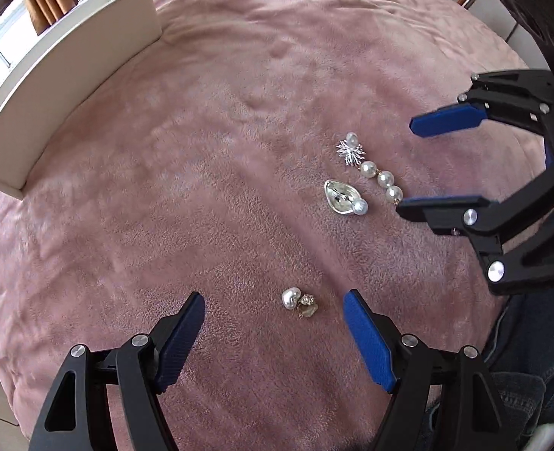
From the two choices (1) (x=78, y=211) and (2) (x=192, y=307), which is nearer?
(2) (x=192, y=307)

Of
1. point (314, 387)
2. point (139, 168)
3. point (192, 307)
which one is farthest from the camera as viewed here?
point (139, 168)

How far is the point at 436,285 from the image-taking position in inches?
5.00

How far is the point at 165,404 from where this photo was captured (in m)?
0.111

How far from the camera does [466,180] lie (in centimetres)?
13.6

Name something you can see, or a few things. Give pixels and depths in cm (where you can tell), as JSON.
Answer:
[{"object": "pink plush blanket", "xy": [202, 162], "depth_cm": 15.1}, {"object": "white open box", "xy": [66, 75]}, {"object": "pearl", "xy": [341, 197], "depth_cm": 13.6}, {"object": "small pearl-and-gold earring", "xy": [298, 303], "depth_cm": 13.3}]

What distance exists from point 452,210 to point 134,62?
0.332 meters

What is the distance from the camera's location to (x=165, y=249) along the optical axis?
13.8cm

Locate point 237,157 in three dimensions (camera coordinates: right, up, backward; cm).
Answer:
(-2.6, 4.6, -15.2)

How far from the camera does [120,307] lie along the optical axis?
127 mm

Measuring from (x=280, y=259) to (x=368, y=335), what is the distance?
0.071 m

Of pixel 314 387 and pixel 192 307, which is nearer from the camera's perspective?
pixel 192 307

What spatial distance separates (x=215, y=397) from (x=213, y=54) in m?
0.290

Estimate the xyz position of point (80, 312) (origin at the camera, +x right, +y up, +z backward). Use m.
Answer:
(-0.152, -0.065, -0.122)

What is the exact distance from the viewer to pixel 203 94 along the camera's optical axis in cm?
16.5

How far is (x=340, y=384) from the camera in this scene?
0.402 feet

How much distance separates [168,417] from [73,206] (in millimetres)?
184

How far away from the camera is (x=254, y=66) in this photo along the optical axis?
174 millimetres
